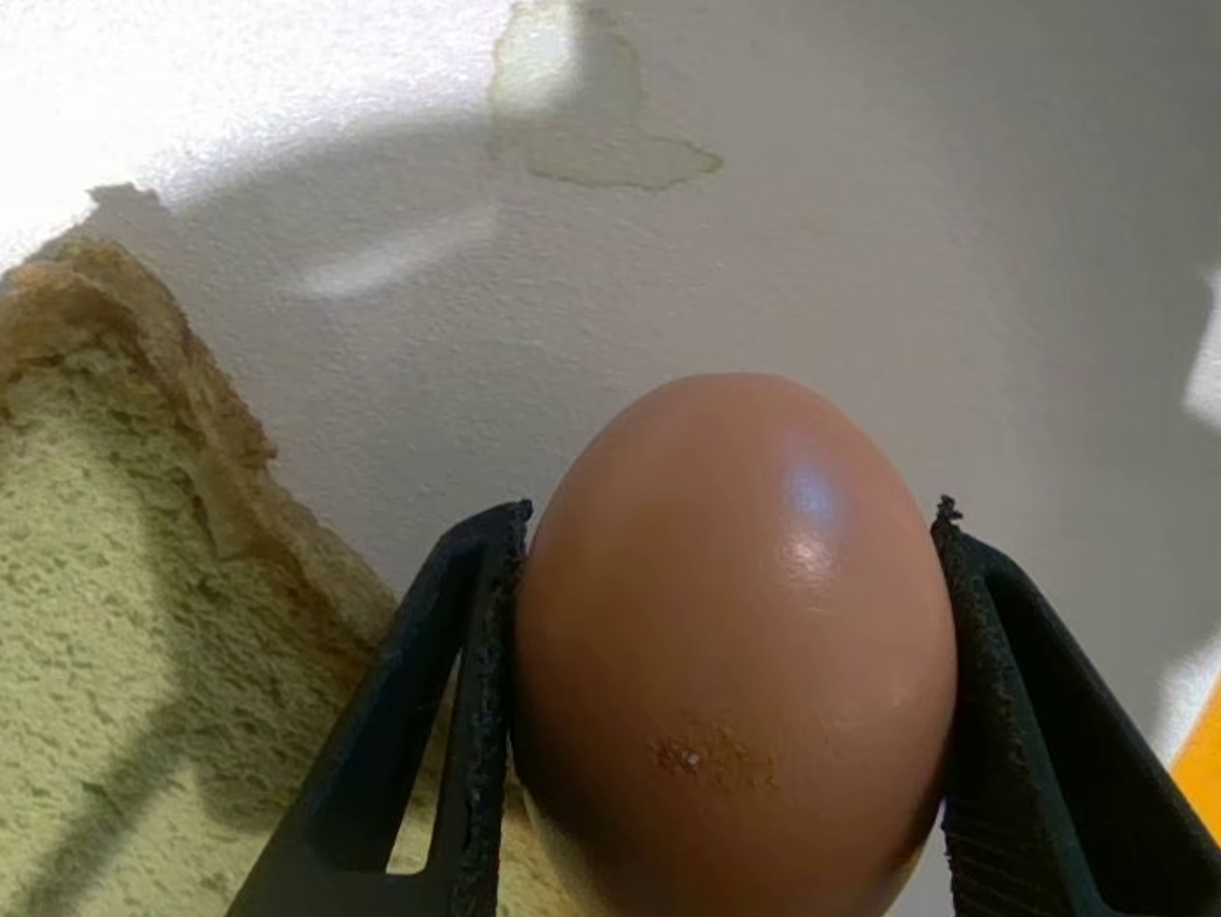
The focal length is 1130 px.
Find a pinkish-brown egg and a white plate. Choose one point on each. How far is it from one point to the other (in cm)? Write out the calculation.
Pinkish-brown egg: at (734, 681), depth ≈ 9.0 cm
White plate: at (889, 209), depth ≈ 11.3 cm
Difference in the image plane ≈ 4.9 cm
Depth difference = 11.3 - 9.0 = 2.3 cm
Straight-line distance = √(difference in the image plane² + depth difference²) = √(4.9² + 2.3²) = 5.4 cm
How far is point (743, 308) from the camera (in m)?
0.116
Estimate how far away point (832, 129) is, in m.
0.107
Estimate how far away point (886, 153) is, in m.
0.109
